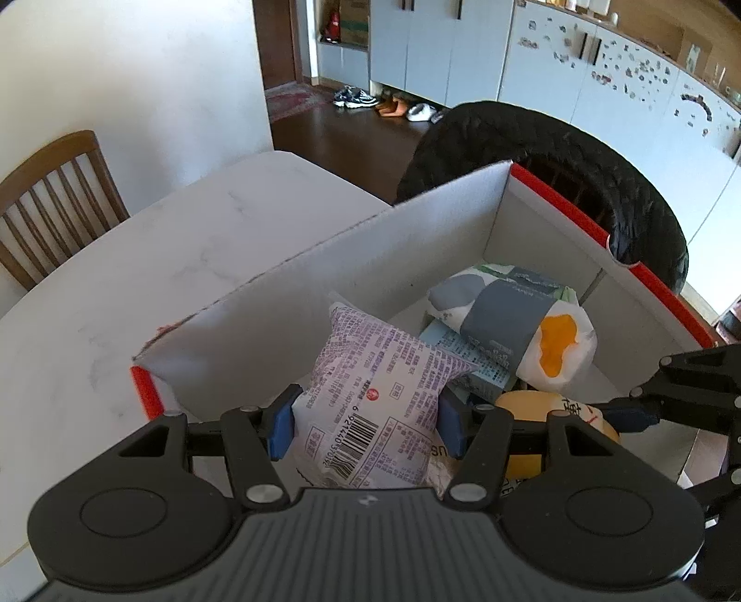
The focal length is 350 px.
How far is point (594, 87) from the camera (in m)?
1.068
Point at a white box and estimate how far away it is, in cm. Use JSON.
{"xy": [352, 241], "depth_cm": 18.6}
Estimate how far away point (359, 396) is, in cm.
12.6
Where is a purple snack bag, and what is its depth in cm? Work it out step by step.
Pixel: (374, 407)
Endpoints: (308, 385), (434, 441)
Size in pixels = √((434 − 308)² + (441 − 385)²) = 138 px
Real size ≈ 5.3 cm
Depth = focal length × real size / size in pixels = 350 × 5.3 / 138 = 13.4 cm
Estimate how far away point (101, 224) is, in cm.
78.7
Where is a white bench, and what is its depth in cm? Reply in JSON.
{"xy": [138, 259], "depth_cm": 32.1}
